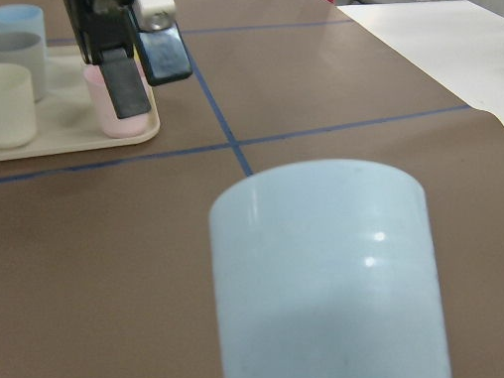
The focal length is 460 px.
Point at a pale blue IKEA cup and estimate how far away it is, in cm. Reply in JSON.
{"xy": [326, 275], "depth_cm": 10.1}
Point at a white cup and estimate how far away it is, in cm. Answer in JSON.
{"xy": [7, 119], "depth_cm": 52.3}
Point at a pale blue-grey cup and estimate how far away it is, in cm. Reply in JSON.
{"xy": [20, 17], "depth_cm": 68.5}
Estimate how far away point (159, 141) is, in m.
0.59
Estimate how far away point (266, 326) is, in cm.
10.3
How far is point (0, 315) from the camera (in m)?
0.38
